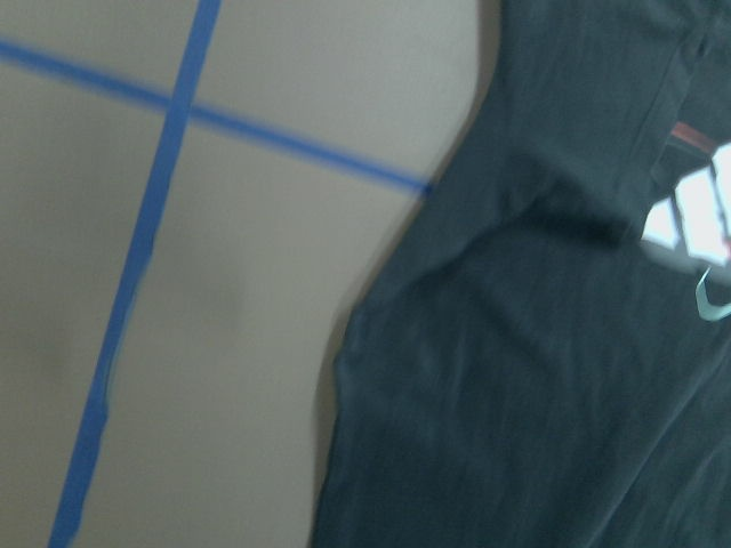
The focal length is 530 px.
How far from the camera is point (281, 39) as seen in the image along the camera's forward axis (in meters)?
0.271

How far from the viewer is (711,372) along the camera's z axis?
36.3 cm

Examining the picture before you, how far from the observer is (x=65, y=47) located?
9.17 inches

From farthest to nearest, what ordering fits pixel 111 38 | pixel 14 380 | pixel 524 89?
pixel 524 89 > pixel 111 38 > pixel 14 380

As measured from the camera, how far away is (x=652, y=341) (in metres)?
0.344

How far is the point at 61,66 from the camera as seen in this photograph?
9.10 inches

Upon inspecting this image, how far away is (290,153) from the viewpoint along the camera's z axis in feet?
0.875

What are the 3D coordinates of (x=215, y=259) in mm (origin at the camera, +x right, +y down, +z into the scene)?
(-70, -8, 248)

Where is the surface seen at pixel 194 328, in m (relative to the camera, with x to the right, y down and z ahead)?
(-0.078, 0.023, 0.241)

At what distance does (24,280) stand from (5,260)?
11mm

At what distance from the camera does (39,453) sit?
0.702ft

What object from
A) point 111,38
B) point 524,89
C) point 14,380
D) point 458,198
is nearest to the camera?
point 14,380

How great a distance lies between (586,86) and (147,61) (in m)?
0.264

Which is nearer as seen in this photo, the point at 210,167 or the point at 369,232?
the point at 210,167

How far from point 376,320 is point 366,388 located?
1.37 inches

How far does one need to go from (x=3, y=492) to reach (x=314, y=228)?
0.561 feet

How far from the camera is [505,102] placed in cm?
31.3

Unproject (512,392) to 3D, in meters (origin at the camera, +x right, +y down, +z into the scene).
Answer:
(0.082, 0.065, 0.299)

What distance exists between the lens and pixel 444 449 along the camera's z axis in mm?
280

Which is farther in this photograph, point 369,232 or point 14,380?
point 369,232

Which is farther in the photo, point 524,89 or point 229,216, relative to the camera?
point 524,89

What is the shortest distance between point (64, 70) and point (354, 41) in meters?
0.142

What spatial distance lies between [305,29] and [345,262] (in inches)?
4.87
